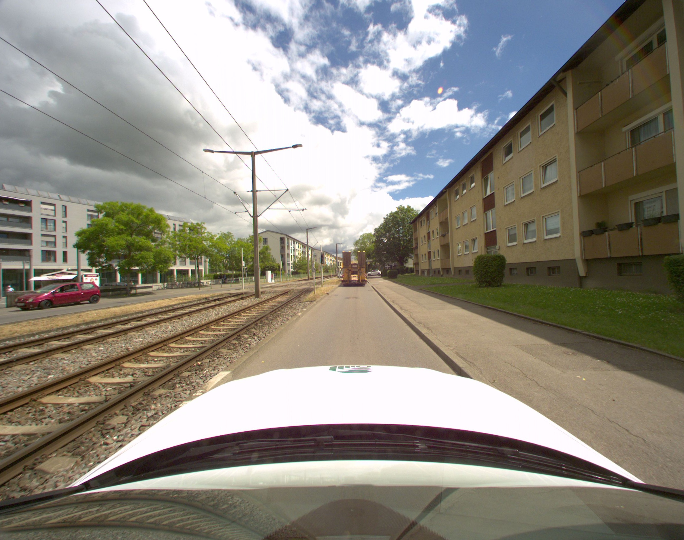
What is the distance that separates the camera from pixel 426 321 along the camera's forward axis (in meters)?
7.05

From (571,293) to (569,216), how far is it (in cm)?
493

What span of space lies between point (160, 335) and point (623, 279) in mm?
16042

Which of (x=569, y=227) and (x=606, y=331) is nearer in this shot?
(x=606, y=331)

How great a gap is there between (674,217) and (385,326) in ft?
31.1

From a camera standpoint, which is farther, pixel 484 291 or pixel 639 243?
pixel 484 291

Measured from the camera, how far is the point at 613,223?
11000 mm

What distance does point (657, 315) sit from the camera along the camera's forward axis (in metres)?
5.42

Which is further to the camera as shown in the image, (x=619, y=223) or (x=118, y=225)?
(x=118, y=225)

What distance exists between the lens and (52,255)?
46.0 metres

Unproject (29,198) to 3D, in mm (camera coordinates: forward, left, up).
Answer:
(43451, 53833, 11789)

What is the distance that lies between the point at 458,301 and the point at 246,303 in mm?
11109

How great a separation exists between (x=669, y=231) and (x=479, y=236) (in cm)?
1337

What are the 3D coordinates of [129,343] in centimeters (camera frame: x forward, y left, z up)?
(668, 566, -193)

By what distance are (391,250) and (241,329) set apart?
42.6m

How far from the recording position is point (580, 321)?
577 centimetres

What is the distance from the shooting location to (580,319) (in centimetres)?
584

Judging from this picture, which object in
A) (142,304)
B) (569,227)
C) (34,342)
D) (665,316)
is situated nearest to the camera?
(665,316)

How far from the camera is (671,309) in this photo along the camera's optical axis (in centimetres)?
569

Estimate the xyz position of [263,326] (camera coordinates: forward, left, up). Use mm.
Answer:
(7378, 2398, -1660)

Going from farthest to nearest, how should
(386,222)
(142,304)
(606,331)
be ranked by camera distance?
(386,222)
(142,304)
(606,331)

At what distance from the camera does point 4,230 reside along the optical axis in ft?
134

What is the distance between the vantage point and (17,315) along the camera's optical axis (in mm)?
12728
